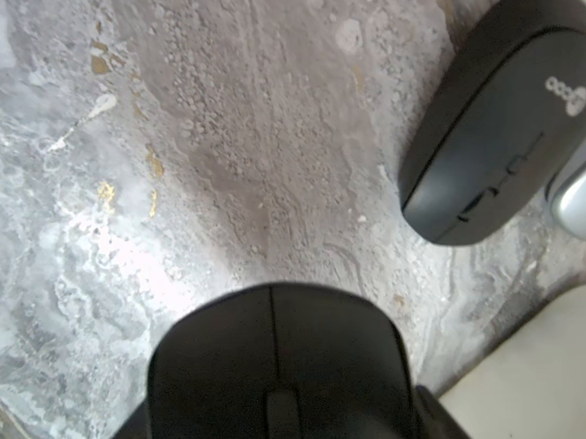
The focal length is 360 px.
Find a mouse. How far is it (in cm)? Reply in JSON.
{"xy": [519, 101], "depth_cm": 12.0}
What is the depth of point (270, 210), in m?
0.145
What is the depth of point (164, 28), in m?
0.113
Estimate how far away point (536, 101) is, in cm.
12.1
